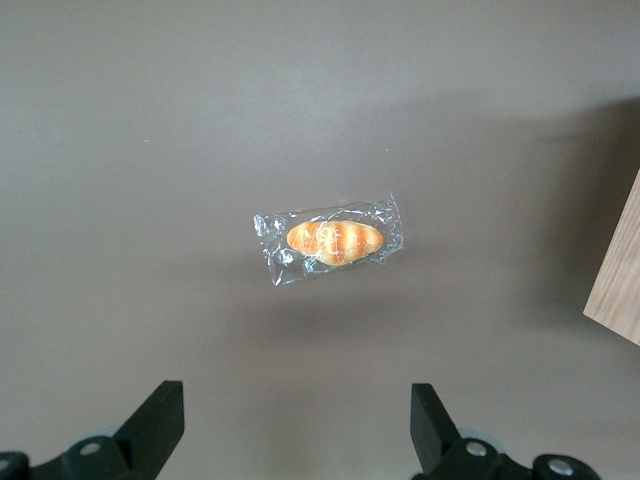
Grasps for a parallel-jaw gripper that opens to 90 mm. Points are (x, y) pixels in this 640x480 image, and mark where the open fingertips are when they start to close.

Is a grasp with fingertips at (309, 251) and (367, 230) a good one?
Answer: No

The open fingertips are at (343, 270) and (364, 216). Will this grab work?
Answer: Yes

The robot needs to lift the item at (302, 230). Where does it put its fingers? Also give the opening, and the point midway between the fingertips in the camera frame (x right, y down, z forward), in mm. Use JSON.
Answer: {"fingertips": [[329, 211], [342, 272]], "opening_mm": 90, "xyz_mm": [19, -4, 548]}

